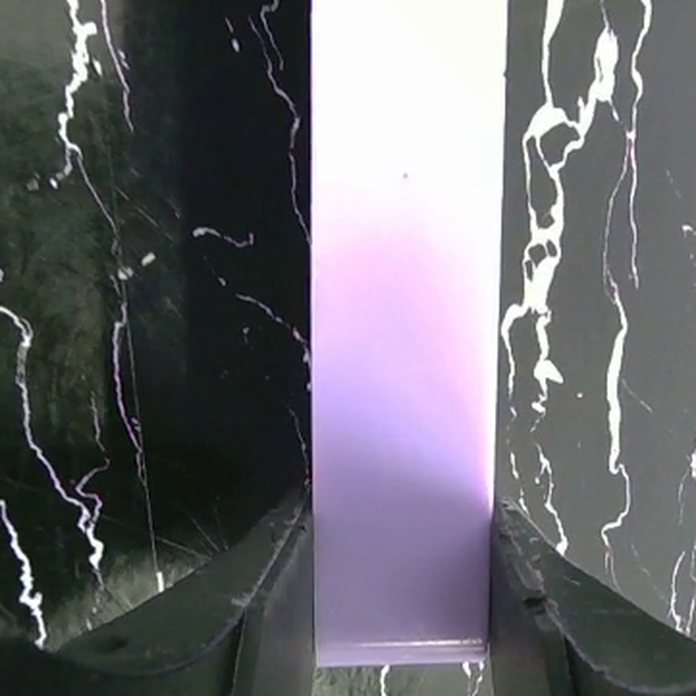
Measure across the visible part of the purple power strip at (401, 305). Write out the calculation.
Actual span ≈ 3.1 cm
Endpoints: (313, 305), (498, 306)
Span in pixels = √((498 − 313)² + (306 − 305)²) = 185 px
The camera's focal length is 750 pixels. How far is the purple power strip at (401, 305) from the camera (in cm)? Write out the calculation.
Distance = focal length × actual span / span in pixels = 750 × 3.1 / 185 = 12.6 cm
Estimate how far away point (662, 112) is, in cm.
25.2
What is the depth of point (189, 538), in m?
0.154
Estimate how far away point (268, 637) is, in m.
0.090
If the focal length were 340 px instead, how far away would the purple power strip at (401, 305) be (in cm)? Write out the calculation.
Distance = focal length × actual span / span in pixels = 340 × 3.1 / 185 = 5.7 cm
